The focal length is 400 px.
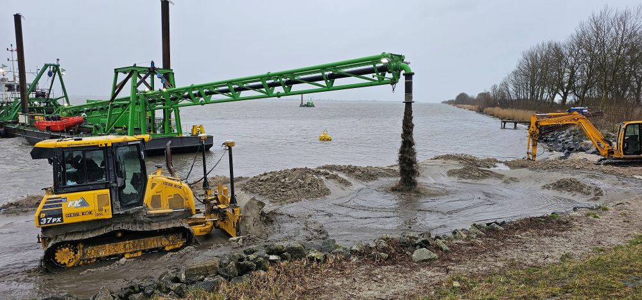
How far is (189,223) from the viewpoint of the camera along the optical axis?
9070 mm

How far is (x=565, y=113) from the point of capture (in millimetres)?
19484

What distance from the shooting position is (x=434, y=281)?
6.08m

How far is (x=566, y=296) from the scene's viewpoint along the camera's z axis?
5.12 m

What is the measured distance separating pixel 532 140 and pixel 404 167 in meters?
10.0

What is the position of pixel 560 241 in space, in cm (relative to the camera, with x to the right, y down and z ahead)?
(476, 182, 797)

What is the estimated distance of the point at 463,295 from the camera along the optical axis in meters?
5.42

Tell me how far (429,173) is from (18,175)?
1873cm

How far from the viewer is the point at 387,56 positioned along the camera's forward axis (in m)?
11.2

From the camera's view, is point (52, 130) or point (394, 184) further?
point (52, 130)

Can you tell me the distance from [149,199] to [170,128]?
1941cm

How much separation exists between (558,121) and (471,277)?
16355 mm

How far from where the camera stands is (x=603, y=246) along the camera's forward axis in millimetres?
7570

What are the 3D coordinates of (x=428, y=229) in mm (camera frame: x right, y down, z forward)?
(2690, 1992, 10047)

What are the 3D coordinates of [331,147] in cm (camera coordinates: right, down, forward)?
(84, -20, 3172)

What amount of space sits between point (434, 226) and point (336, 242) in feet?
9.28

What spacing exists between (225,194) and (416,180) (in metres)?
7.95

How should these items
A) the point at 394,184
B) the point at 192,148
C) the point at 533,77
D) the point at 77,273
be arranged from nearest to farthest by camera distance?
the point at 77,273 → the point at 394,184 → the point at 192,148 → the point at 533,77

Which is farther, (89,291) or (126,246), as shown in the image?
(126,246)

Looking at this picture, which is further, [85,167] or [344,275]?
[85,167]

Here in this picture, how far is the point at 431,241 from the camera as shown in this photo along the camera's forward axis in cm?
798

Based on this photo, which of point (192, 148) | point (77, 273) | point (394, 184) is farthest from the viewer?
point (192, 148)

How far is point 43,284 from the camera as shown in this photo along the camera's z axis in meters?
7.13
